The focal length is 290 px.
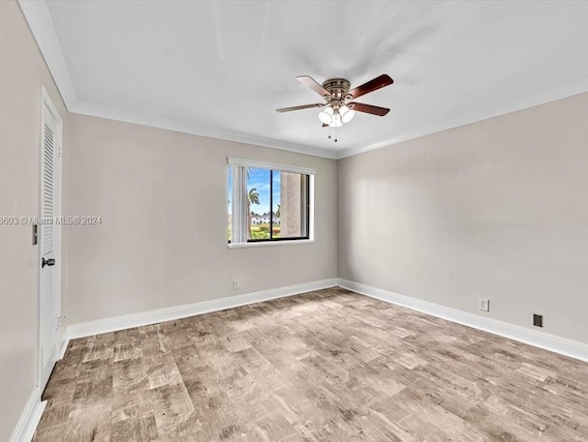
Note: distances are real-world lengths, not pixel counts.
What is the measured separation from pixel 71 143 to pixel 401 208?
13.4ft

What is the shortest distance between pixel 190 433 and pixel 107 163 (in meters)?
2.84

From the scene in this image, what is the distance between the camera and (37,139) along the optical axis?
1900 millimetres

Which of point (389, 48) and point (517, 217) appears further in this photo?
point (517, 217)

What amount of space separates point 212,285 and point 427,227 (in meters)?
3.00

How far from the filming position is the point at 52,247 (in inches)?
98.4

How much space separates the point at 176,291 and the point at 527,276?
3969mm

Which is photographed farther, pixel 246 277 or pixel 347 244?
pixel 347 244

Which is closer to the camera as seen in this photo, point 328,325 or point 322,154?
point 328,325

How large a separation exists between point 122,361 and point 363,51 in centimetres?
322

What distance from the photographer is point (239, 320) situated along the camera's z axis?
354 centimetres

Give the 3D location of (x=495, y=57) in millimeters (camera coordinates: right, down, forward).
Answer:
(1544, -1249, 2144)

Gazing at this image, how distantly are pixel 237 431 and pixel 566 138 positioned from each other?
143 inches

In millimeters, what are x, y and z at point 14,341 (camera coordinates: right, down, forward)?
(-1441, 620, 1512)

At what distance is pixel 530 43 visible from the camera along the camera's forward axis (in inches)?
77.6

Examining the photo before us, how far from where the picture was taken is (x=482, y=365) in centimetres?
242

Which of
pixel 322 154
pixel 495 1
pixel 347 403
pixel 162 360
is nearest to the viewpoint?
pixel 495 1

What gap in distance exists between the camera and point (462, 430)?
1.69 m

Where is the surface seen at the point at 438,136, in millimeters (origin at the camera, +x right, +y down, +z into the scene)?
(1874, -1095, 3638)

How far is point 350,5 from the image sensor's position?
64.5 inches

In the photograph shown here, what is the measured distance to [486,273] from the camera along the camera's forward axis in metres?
3.18

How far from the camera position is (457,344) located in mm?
2842

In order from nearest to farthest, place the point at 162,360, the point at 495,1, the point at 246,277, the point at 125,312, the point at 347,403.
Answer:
the point at 495,1 → the point at 347,403 → the point at 162,360 → the point at 125,312 → the point at 246,277
